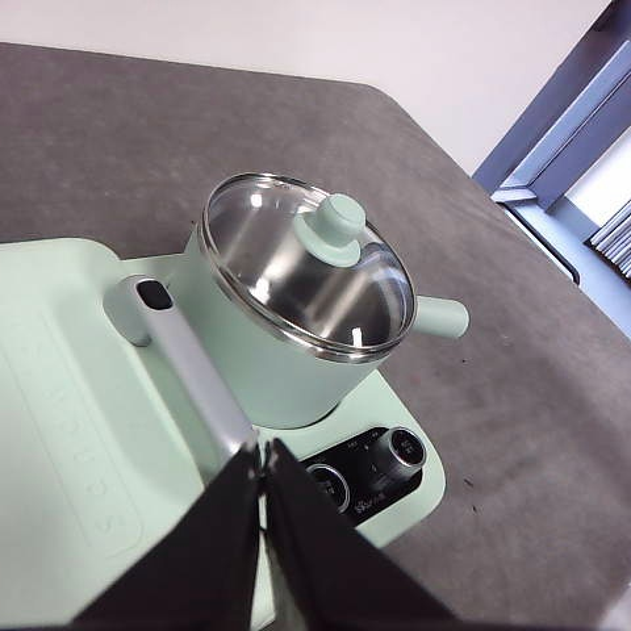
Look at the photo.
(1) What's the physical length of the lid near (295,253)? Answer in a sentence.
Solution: The length of the lid near (295,253) is about 6.1 in.
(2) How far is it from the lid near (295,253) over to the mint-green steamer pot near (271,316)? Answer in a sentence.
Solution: The straight-line distance between the lid near (295,253) and the mint-green steamer pot near (271,316) is 2.3 in.
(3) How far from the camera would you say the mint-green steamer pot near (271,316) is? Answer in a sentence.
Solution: The estimated depth of the mint-green steamer pot near (271,316) from the camera is 13.2 in.
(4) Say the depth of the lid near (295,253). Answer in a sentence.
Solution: The lid near (295,253) is at a depth of 14.8 in.
